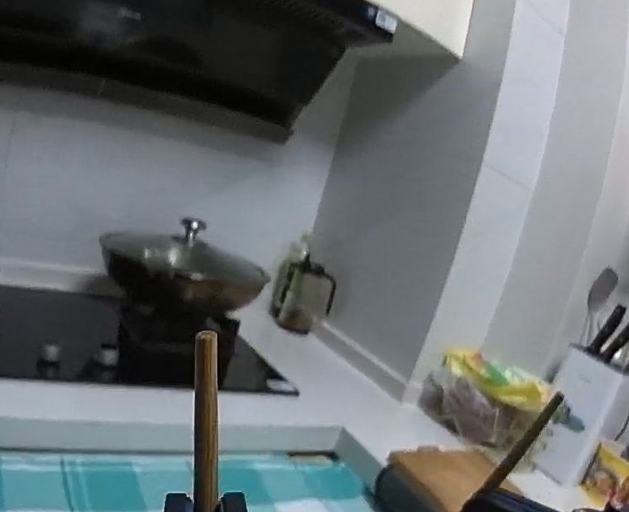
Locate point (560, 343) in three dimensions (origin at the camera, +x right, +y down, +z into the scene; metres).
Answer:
(0.516, 0.147, 0.973)

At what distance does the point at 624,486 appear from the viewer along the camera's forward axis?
0.816 metres

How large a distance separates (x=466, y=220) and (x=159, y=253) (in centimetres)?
58.2

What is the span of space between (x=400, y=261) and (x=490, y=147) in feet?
1.049

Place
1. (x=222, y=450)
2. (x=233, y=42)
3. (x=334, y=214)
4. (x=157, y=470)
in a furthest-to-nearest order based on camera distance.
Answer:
1. (x=334, y=214)
2. (x=233, y=42)
3. (x=222, y=450)
4. (x=157, y=470)

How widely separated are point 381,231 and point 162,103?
0.569 m

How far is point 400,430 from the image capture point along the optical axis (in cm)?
87.2

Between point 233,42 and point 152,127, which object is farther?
point 152,127

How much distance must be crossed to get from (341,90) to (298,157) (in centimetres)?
22.9

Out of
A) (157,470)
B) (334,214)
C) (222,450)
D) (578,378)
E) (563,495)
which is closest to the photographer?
(157,470)

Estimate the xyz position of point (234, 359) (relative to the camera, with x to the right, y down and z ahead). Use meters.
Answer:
(-0.148, 0.193, 0.934)

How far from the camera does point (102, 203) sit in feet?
3.575

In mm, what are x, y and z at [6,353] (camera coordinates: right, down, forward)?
(-455, 131, 654)

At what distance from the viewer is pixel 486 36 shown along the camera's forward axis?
0.995 m

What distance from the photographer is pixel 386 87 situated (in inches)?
48.82

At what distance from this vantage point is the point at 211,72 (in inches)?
39.73

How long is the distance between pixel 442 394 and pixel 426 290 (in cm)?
21.0

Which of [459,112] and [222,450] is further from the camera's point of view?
[459,112]

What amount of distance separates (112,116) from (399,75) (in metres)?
0.677

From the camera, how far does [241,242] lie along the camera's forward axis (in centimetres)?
130.1

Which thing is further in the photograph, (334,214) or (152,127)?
(334,214)

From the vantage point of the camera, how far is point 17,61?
829mm

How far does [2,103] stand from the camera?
916 mm
